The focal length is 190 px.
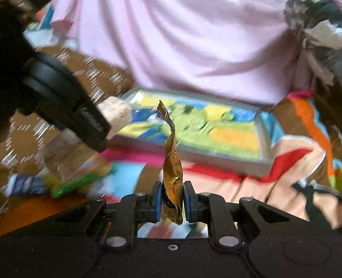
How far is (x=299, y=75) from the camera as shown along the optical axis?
1.641 ft

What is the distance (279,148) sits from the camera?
34.0cm

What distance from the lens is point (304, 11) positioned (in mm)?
284

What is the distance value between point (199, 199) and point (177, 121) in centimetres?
35.4

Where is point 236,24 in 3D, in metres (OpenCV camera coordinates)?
(0.205, -0.362, 0.504)

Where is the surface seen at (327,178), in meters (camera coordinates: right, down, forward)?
(0.271, 0.068, 0.246)

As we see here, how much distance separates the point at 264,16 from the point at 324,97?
0.312 metres

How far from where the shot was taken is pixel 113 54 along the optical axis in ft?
1.783

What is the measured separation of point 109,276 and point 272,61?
0.648 metres

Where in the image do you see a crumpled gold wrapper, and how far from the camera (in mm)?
(172, 173), 127 mm

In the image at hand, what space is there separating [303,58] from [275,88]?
163 millimetres

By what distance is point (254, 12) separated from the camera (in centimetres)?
47.3

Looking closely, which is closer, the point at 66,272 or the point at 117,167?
the point at 66,272

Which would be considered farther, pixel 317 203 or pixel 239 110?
pixel 239 110

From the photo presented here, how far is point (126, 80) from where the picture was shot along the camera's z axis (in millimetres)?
525

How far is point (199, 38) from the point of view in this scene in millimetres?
519

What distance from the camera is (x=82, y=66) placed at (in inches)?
17.56
